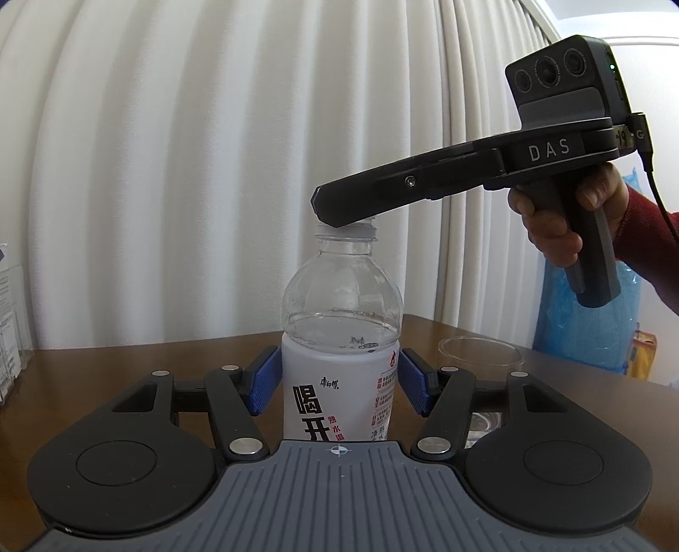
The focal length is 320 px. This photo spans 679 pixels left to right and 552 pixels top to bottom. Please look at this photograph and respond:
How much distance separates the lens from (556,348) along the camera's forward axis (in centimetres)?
112.8

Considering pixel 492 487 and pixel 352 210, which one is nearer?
pixel 492 487

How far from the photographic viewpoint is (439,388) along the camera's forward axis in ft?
0.323

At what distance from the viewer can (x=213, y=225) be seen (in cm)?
45.7

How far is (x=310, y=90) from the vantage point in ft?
1.694

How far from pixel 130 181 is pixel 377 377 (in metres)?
0.434

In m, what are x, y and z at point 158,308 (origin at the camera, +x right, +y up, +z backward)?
(-0.278, -0.037, -0.428)

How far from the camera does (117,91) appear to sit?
1.067 ft

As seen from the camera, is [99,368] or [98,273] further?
[98,273]

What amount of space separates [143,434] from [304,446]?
0.132ft

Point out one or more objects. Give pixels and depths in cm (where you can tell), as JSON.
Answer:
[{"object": "clear glass cup", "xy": [480, 355]}, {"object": "blue bag", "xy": [594, 323], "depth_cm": 97.6}, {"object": "clear plastic bottle", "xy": [342, 365]}]

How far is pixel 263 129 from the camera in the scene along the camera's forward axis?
0.482 metres

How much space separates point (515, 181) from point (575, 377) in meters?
0.439

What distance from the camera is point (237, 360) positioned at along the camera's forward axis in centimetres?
39.7

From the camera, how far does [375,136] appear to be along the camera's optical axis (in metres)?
0.609

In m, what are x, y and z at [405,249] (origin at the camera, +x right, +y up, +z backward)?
(0.140, 0.076, -0.672)

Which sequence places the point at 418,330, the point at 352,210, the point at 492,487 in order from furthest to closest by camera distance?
the point at 418,330 > the point at 352,210 > the point at 492,487

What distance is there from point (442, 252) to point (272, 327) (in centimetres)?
43.9
